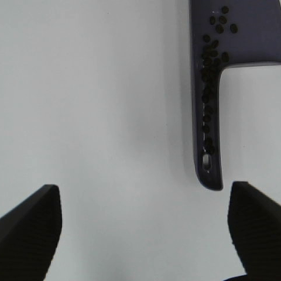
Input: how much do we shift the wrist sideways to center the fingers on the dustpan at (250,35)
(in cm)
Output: Roughly 12.9 centimetres to the right.
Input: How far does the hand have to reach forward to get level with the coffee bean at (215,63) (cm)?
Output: 23.8 centimetres.
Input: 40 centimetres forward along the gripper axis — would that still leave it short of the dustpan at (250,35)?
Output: No
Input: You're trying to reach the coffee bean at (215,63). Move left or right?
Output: For the coffee bean at (215,63), it's right.
